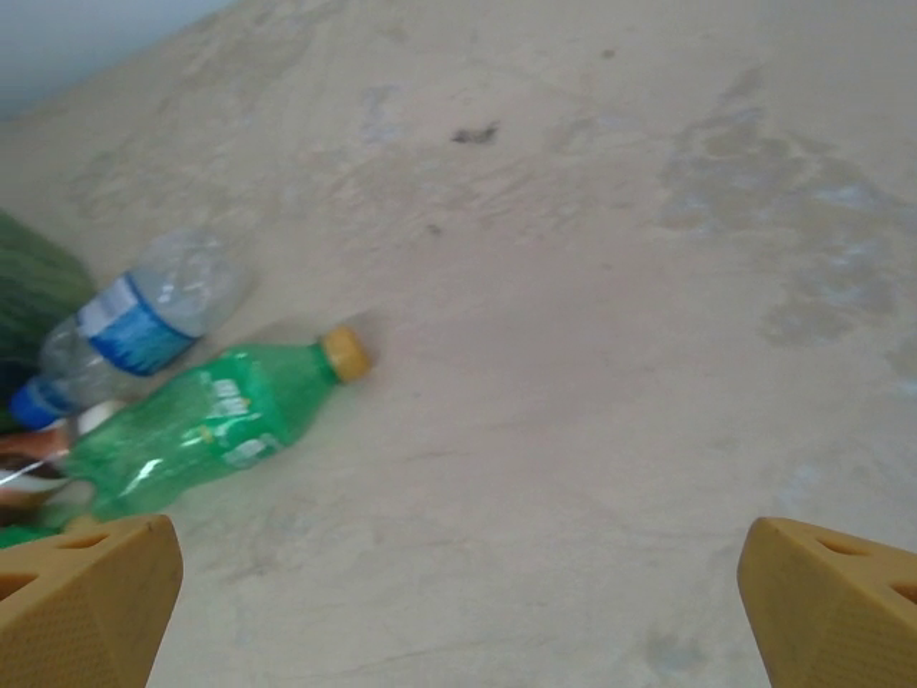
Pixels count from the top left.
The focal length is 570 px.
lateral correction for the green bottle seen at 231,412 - left
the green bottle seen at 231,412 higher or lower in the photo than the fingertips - higher
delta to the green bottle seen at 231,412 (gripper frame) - left 0.115 m / down 0.087 m / forward 0.166 m
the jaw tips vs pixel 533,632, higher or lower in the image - higher
